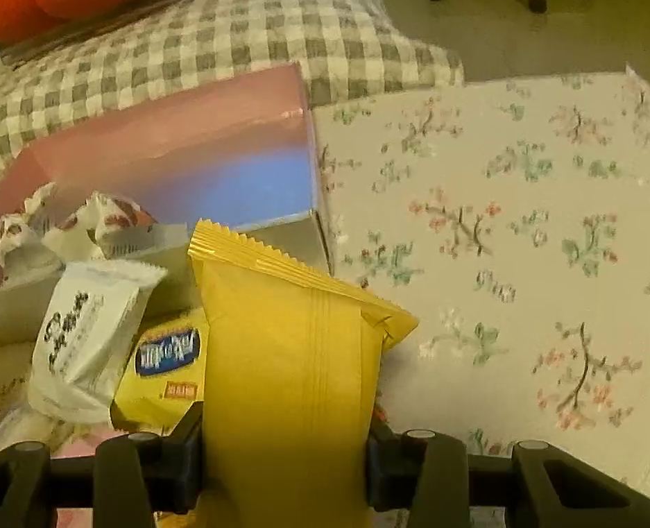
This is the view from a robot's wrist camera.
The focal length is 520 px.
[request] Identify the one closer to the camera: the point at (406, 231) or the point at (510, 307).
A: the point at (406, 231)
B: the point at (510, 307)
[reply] B
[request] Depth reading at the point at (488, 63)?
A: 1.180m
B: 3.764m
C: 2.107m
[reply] A
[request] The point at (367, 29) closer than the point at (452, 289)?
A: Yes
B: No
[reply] B
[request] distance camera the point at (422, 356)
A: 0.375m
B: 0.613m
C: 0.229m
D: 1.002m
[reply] C
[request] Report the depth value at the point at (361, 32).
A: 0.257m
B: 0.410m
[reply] B
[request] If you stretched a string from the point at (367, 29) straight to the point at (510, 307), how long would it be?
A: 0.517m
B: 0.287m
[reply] B
